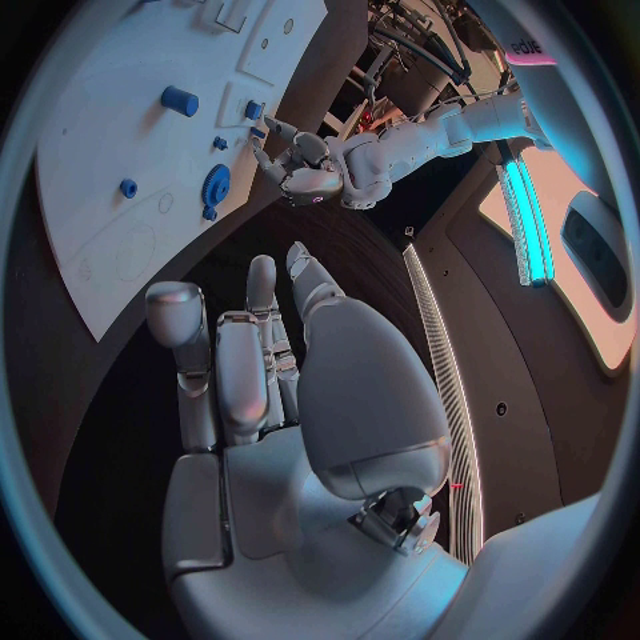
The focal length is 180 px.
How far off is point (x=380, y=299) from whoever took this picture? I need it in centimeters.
159.0 cm
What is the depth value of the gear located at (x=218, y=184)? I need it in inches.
9.1 in
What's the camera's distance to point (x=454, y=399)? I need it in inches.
49.7 in
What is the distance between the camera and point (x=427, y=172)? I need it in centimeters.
223.1 cm
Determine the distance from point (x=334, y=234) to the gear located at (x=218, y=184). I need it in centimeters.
145.9 cm
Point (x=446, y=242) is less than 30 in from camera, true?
no
